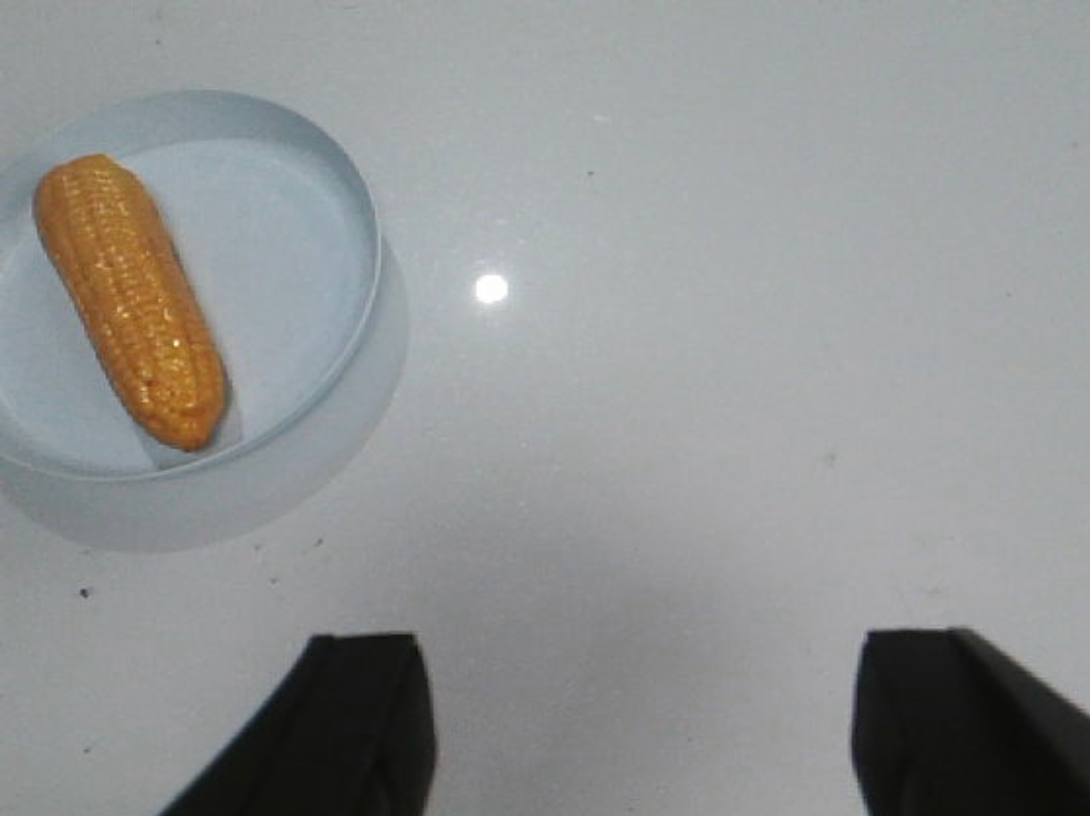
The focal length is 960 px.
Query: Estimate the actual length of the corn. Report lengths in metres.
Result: 0.127 m.
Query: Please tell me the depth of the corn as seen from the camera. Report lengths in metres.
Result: 0.372 m.
